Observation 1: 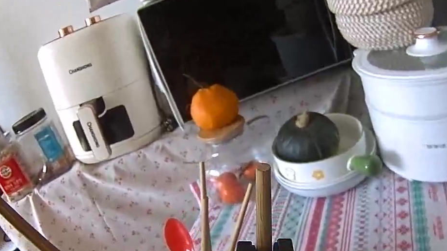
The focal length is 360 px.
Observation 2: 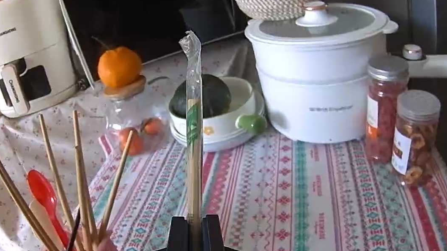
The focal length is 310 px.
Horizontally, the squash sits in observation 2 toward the left.
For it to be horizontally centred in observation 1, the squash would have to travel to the left.
